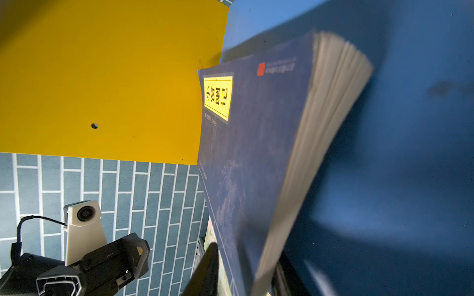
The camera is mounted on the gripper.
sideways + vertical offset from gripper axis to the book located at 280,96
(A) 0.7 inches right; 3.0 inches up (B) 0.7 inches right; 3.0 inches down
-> (A)
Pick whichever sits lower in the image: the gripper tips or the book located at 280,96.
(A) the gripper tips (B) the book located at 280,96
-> (A)
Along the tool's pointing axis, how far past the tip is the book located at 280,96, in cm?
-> 0.9 centimeters
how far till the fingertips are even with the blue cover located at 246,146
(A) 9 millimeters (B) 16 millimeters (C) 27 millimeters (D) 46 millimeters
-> (C)
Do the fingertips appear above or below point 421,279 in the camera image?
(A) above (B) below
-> (A)
